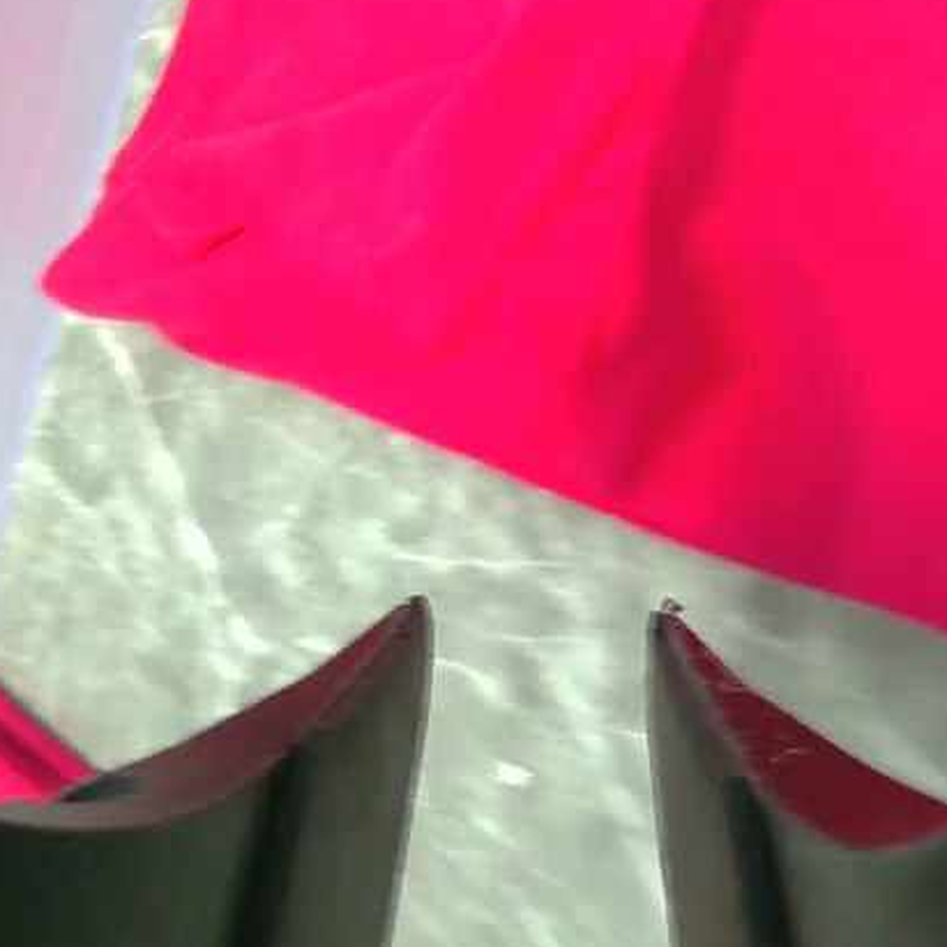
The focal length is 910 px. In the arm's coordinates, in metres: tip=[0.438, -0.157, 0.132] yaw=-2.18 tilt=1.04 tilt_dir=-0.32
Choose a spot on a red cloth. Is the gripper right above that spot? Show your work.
Red cloth: pixel (885, 282)
Spot straight below the gripper: (741, 623)
Gap right in the image ≈ 0.042 m
Gap up in the image ≈ 0.089 m
Image right, in the arm's axes = (cos(yaw), sin(yaw)) = (cos(-2.18), sin(-2.18)) = (-0.572, -0.820)
Image up, in the arm's axes = (-sin(yaw), cos(yaw)) = (0.820, -0.572)
Move = gap right × image right + gap up × image up = 0.042 × (-0.572, -0.820) + 0.089 × (0.820, -0.572) = (0.049, -0.085) m
Target = tip + move = (0.438, -0.157) + (0.049, -0.085) = (0.487, -0.242) m
Length of the move = √(0.049² + (-0.085)²) = 0.098 m
Lined up (within 0.02 m)? 0.098 ≥ 0.02, so no
